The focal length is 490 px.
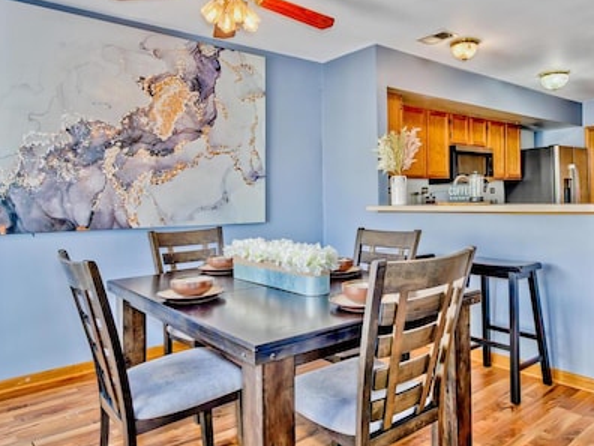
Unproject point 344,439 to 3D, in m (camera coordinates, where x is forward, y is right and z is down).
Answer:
(1.55, 0.15, 0.66)

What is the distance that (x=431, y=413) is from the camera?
168 cm

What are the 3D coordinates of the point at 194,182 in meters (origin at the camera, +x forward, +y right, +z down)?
(3.69, -0.73, -0.30)

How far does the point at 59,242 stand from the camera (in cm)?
326

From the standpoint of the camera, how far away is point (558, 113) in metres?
5.75

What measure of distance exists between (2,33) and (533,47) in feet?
12.3

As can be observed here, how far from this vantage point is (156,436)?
98.7 inches

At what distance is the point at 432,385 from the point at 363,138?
2.64 m

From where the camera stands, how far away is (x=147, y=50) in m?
3.47

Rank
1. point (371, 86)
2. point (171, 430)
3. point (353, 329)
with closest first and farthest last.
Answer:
point (353, 329), point (171, 430), point (371, 86)

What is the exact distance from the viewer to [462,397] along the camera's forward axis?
6.40ft

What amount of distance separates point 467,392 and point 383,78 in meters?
2.70

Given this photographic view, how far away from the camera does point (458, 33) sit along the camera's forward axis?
353cm

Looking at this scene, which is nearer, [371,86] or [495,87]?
[371,86]

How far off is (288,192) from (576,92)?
388 cm

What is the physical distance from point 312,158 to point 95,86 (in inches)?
71.5

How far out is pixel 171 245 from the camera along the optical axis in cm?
279

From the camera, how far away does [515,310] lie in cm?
265

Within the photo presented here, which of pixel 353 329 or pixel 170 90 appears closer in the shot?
pixel 353 329

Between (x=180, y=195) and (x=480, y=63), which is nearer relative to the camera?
(x=180, y=195)

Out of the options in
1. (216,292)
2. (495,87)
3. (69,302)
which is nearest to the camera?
(216,292)

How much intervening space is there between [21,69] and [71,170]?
0.64 m

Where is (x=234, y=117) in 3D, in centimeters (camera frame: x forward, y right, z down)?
(385, -47, -82)
